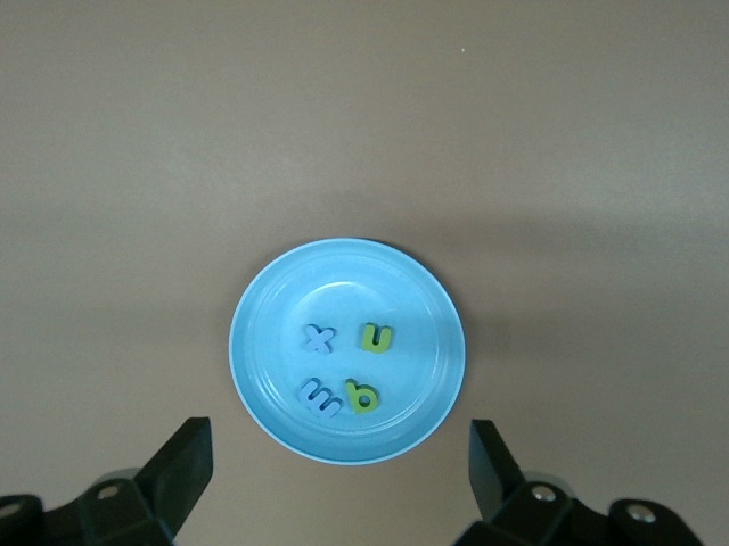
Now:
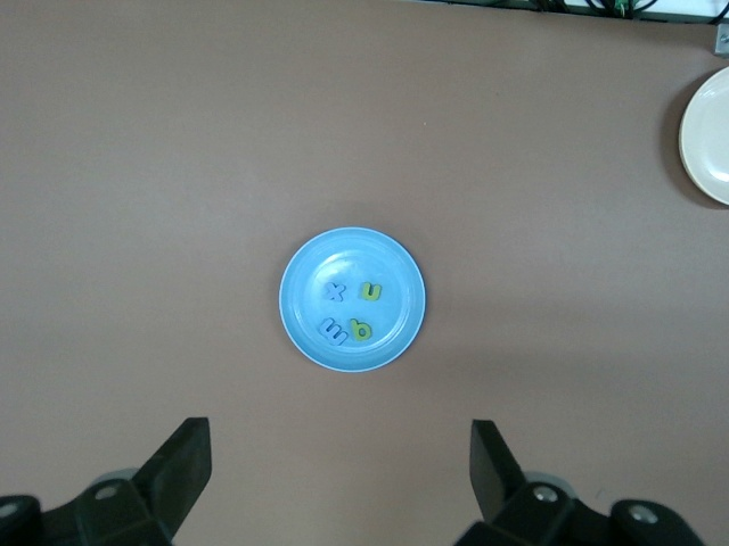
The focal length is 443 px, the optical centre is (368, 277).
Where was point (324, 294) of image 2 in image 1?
[301, 342]
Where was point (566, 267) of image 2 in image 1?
[705, 292]
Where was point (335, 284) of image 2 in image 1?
[319, 328]
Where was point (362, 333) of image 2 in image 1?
[365, 403]
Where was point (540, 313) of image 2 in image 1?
[655, 367]
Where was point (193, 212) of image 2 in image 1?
[92, 217]
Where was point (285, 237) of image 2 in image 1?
[237, 253]
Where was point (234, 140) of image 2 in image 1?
[144, 96]
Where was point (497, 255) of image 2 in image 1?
[586, 274]
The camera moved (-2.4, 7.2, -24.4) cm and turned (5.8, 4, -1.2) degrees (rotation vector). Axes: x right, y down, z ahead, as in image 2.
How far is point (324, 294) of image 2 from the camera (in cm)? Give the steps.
Same point in image 1: (301, 342)
Lens distortion: small
Corrected for the turn = (301, 342) rotated by (-5.8, -4, 1.2) degrees = (265, 388)
Shift in y = 388 - 294 = 94 px
Pixels from centre = 388 - 277 = 111 px
Depth = (focal length * move down - pixels from centre * move ahead) / shift = (443 * 7.2 - 111 * (-24.4)) / 94 = (3189.6 - (-2708.4)) / 94 = 5898 / 94 = 62.7 cm
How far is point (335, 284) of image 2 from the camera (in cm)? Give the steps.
Same point in image 1: (319, 328)
Lens distortion: small
Corrected for the turn = (319, 328) rotated by (-5.8, -4, 1.2) degrees = (285, 374)
Shift in y = 374 - 284 = 90 px
Pixels from centre = 374 - 277 = 97 px
Depth = (focal length * move down - pixels from centre * move ahead) / shift = (443 * 7.2 - 97 * (-24.4)) / 90 = (3189.6 - (-2366.8)) / 90 = 5556.4 / 90 = 61.7 cm
